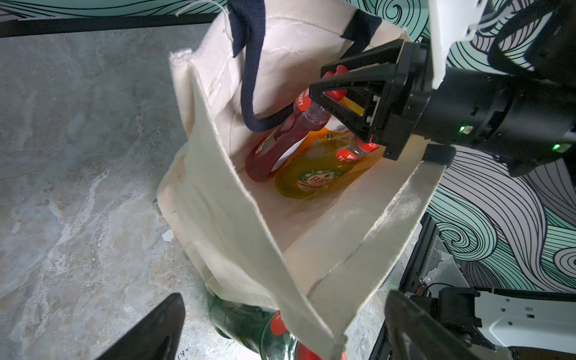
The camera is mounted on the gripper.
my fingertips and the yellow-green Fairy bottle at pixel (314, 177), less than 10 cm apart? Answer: no
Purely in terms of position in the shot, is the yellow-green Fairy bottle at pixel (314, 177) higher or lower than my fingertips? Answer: higher
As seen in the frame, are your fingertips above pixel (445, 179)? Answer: no
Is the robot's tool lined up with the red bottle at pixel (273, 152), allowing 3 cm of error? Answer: yes
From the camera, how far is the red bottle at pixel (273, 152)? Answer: 28.8 cm
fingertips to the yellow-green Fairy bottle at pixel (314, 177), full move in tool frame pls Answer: right 4.8 cm, then down 4.9 cm, then forward 22.8 cm
